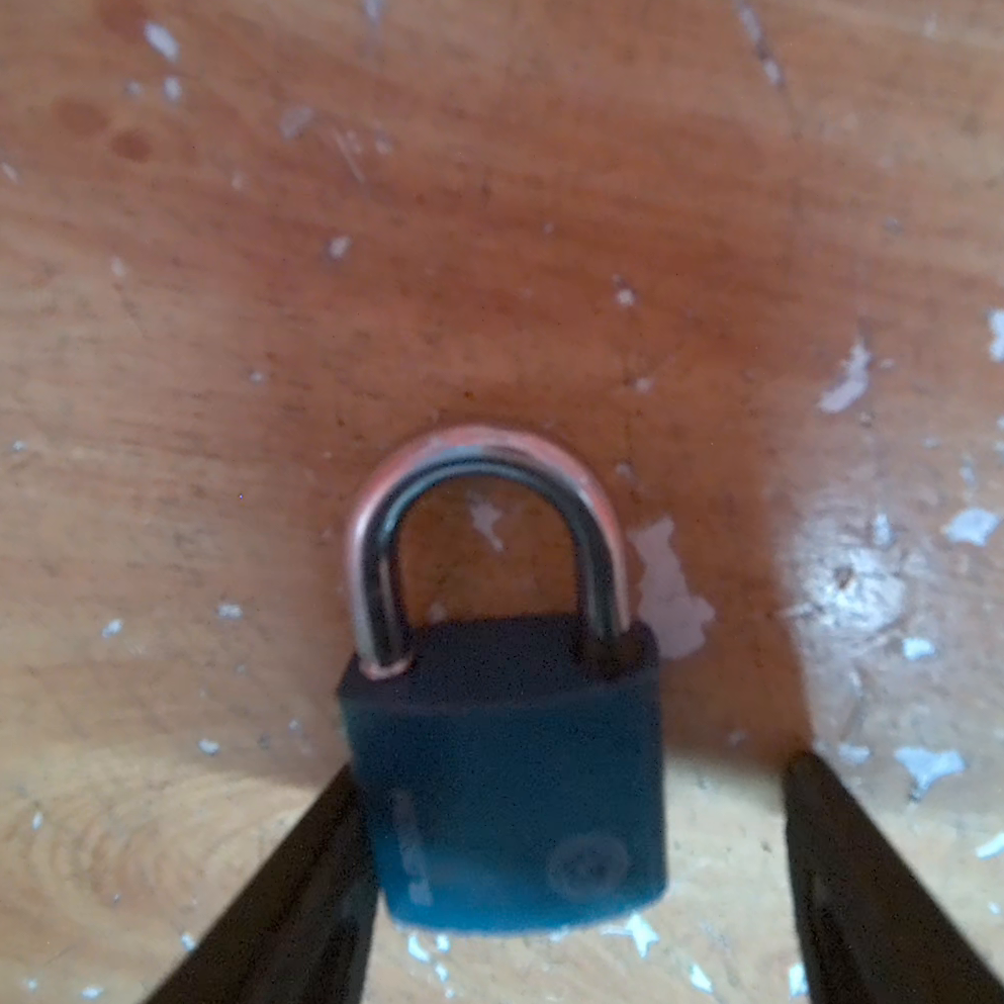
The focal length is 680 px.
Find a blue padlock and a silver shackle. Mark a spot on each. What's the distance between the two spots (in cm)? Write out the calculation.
Blue padlock: pixel (505, 718), depth ≈ 7.7 cm
Silver shackle: pixel (451, 453), depth ≈ 7.7 cm
Offset in the image plane ≈ 2.9 cm
Depth offset = 7.7 - 7.7 = 0.0 cm
Total distance = √(offset in the image plane² + depth offset²) = √(2.9² + 0.0²) = 2.9 cm
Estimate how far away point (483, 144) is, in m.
0.069
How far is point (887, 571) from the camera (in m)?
0.085
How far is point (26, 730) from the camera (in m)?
0.096
